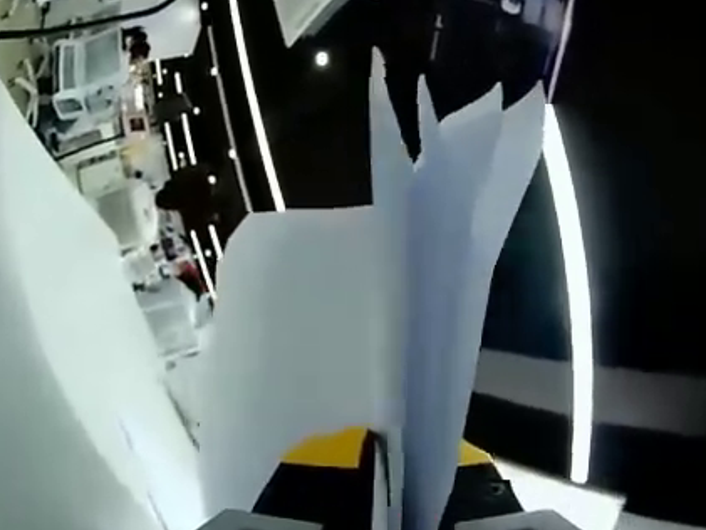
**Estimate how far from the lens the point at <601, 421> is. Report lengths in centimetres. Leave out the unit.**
200.5

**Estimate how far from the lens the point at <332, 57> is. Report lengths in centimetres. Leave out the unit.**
291.5

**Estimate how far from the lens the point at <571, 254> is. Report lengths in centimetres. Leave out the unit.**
160.9

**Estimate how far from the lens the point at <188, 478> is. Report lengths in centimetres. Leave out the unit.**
35.6

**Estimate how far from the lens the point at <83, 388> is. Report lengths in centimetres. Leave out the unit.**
16.9

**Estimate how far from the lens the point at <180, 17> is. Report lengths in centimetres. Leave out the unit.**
438.3

